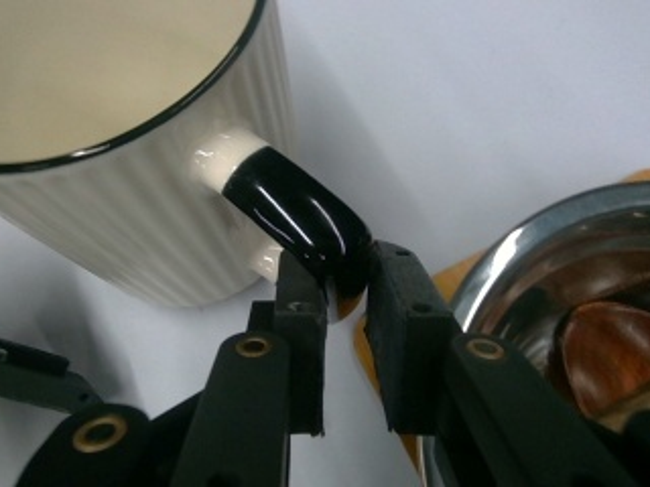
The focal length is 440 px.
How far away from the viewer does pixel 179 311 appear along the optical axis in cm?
16.6

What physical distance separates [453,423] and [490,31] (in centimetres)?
19.0

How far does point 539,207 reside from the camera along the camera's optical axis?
176mm

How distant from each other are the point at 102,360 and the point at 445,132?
16.3 centimetres

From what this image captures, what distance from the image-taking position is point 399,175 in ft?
0.596

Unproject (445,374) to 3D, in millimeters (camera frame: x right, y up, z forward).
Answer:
(19, -21, 72)

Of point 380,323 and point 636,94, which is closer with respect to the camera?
point 380,323

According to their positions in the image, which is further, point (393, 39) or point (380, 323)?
point (393, 39)

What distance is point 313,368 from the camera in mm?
76

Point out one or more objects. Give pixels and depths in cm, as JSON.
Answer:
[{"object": "mug", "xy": [74, 130], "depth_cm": 8.0}, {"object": "steel bowl", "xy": [581, 252], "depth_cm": 12.9}]

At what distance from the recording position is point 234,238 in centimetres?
10.9

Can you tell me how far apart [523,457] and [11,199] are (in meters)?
0.102

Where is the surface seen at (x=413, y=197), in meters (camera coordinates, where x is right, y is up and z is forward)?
(0.035, 0.018, 0.178)

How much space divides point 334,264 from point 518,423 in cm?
4.0

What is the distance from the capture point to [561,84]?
19.3 cm

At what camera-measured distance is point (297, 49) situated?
20.3cm

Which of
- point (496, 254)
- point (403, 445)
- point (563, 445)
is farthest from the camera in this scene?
point (403, 445)

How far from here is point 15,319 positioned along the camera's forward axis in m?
0.167
